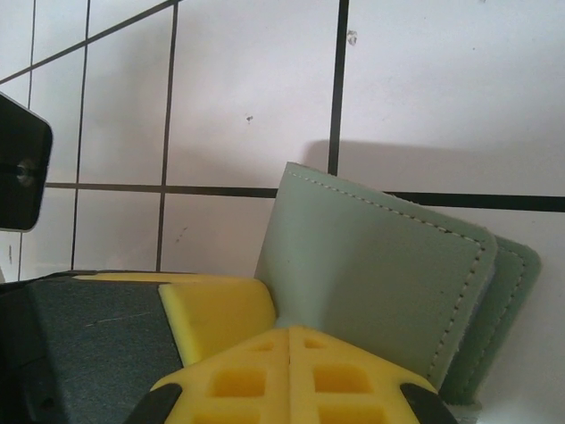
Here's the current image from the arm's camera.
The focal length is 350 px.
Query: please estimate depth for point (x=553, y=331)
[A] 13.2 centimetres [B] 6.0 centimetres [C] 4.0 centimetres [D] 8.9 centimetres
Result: D
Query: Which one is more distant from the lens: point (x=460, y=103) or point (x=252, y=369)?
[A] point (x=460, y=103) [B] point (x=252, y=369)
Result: A
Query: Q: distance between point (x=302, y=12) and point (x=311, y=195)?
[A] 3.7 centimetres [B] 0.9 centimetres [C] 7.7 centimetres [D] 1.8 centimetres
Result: C
